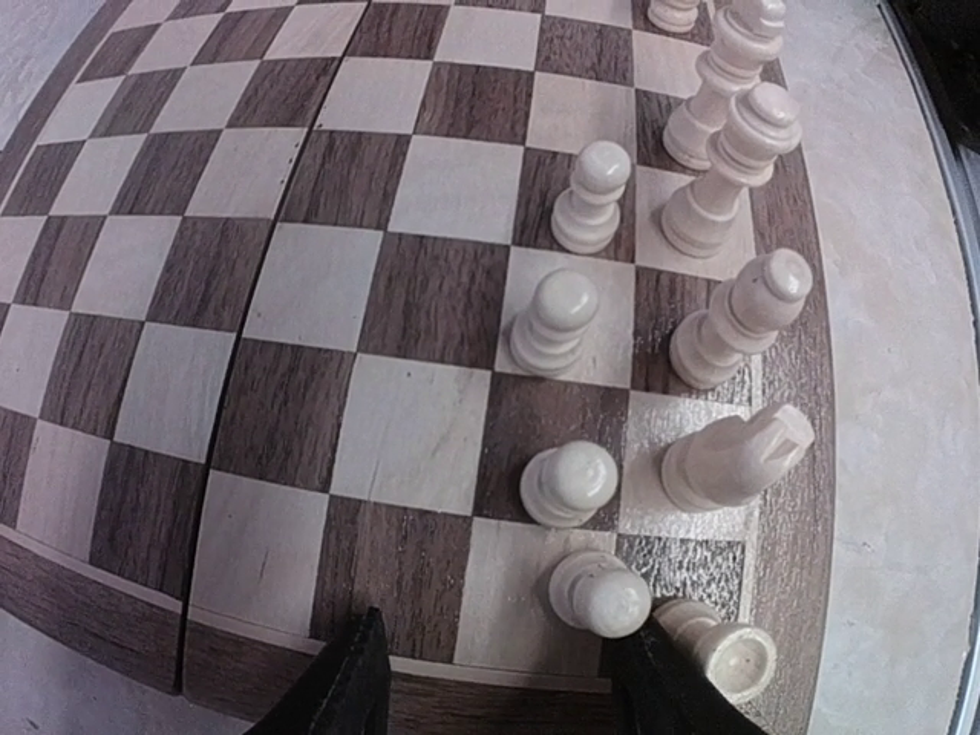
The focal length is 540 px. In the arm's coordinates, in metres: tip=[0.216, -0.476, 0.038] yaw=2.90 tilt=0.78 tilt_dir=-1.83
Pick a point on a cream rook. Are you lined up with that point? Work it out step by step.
Cream rook: at (720, 656)
Going straight down, the gripper lands at: (498, 632)
Gap right in the image ≈ 0.034 m
Gap up in the image ≈ -0.002 m
Image right, in the arm's axes = (cos(yaw), sin(yaw)) = (cos(2.90), sin(2.90)) = (-0.971, 0.239)
Image up, in the arm's axes = (-sin(yaw), cos(yaw)) = (-0.239, -0.971)
Move = gap right × image right + gap up × image up = 0.034 × (-0.971, 0.239) + (-0.002) × (-0.239, -0.971) = (-0.033, 0.010) m
New position = tip + move = (0.216, -0.476) + (-0.033, 0.010) = (0.183, -0.466) m
Distance to move = √((-0.033)² + 0.010²) = 0.034 m
Lined up (within 0.02 m)? 0.034 ≥ 0.02, so no
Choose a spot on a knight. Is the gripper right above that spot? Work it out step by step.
Knight: at (732, 457)
Going straight down, the gripper lands at: (498, 632)
Gap right in the image ≈ 0.037 m
Gap up in the image ≈ 0.030 m
Image right, in the arm's axes = (cos(yaw), sin(yaw)) = (cos(2.90), sin(2.90)) = (-0.971, 0.239)
Image up, in the arm's axes = (-sin(yaw), cos(yaw)) = (-0.239, -0.971)
Move = gap right × image right + gap up × image up = 0.037 × (-0.971, 0.239) + 0.030 × (-0.239, -0.971) = (-0.043, -0.020) m
New position = tip + move = (0.216, -0.476) + (-0.043, -0.020) = (0.173, -0.496) m
Distance to move = √((-0.043)² + (-0.020)²) = 0.047 m
Lined up (within 0.02 m)? 0.047 ≥ 0.02, so no
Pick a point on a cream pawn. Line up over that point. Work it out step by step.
Cream pawn: at (597, 594)
Going straight down, the gripper lands at: (498, 632)
Gap right in the image ≈ 0.016 m
Gap up in the image ≈ 0.009 m
Image right, in the arm's axes = (cos(yaw), sin(yaw)) = (cos(2.90), sin(2.90)) = (-0.971, 0.239)
Image up, in the arm's axes = (-sin(yaw), cos(yaw)) = (-0.239, -0.971)
Move = gap right × image right + gap up × image up = 0.016 × (-0.971, 0.239) + 0.009 × (-0.239, -0.971) = (-0.018, -0.005) m
New position = tip + move = (0.216, -0.476) + (-0.018, -0.005) = (0.198, -0.481) m
Distance to move = √((-0.018)² + (-0.005)²) = 0.019 m
Lined up before the move (within 0.02 m)? 0.019 < 0.02, so yes
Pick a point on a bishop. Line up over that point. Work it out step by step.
Bishop: at (740, 319)
Going straight down, the gripper lands at: (498, 632)
Gap right in the image ≈ 0.043 m
Gap up in the image ≈ 0.054 m
Image right, in the arm's axes = (cos(yaw), sin(yaw)) = (cos(2.90), sin(2.90)) = (-0.971, 0.239)
Image up, in the arm's axes = (-sin(yaw), cos(yaw)) = (-0.239, -0.971)
Move = gap right × image right + gap up × image up = 0.043 × (-0.971, 0.239) + 0.054 × (-0.239, -0.971) = (-0.055, -0.042) m
New position = tip + move = (0.216, -0.476) + (-0.055, -0.042) = (0.161, -0.518) m
Distance to move = √((-0.055)² + (-0.042)²) = 0.069 m
Lined up before the move (within 0.02 m)? 0.069 ≥ 0.02, so no
